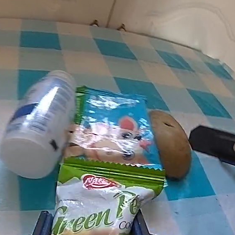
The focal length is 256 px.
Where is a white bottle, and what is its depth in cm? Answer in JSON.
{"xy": [38, 131], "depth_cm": 15.1}
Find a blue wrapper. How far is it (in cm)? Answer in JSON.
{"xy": [112, 135], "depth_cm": 20.3}
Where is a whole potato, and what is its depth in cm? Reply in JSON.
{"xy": [172, 148], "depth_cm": 20.2}
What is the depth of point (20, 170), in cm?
16.3
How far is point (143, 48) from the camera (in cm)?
38.5
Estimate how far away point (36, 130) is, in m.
0.151
